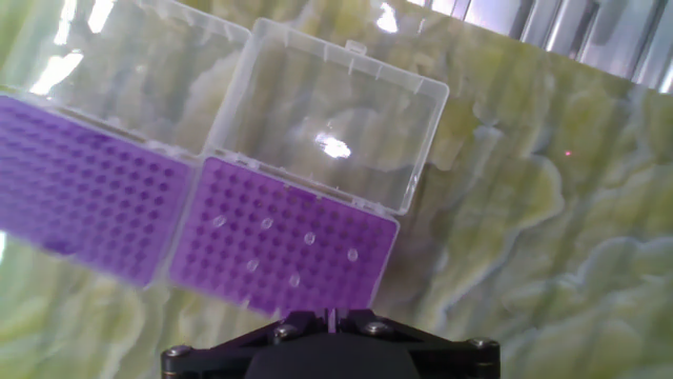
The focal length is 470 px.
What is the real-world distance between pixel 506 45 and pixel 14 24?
326mm

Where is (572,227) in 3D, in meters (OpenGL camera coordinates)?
(0.154, -0.028, -0.316)

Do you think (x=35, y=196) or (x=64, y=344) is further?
(x=64, y=344)

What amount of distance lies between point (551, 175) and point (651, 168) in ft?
0.21

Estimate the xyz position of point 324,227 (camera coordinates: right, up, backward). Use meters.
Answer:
(-0.009, -0.025, -0.276)

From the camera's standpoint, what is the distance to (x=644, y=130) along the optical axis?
30.9 cm

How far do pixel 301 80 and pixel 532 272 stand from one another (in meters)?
0.20

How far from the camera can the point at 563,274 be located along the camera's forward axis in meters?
0.32

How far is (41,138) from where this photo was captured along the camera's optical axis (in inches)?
10.97

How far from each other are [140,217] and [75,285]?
99mm

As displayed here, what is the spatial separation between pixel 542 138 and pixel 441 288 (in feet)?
0.39

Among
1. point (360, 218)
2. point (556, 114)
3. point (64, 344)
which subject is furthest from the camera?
point (64, 344)

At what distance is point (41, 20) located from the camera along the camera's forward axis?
0.32 m

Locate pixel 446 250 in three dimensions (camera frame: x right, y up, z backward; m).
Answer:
(0.072, -0.043, -0.320)

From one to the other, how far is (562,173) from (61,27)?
34.4cm

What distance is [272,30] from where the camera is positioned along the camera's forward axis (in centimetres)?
31.1

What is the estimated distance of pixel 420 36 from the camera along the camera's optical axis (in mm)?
309

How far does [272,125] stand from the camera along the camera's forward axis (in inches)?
12.47

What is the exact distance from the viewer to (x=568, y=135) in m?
0.31

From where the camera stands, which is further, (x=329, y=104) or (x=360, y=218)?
(x=329, y=104)

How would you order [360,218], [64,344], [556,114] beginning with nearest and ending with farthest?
[360,218] < [556,114] < [64,344]

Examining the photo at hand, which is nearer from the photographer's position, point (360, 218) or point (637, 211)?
point (360, 218)

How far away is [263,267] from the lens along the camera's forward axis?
10.98 inches
